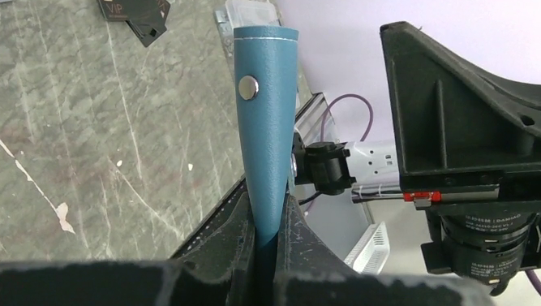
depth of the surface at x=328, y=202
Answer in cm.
~83.0 cm.
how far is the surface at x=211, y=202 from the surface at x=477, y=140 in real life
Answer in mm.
~403 mm.
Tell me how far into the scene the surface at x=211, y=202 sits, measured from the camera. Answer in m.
~0.523 m.
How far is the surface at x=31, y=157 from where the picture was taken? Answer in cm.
~34.1 cm.
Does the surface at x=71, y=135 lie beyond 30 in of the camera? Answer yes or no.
No.
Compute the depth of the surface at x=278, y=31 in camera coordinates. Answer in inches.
~3.6 in.
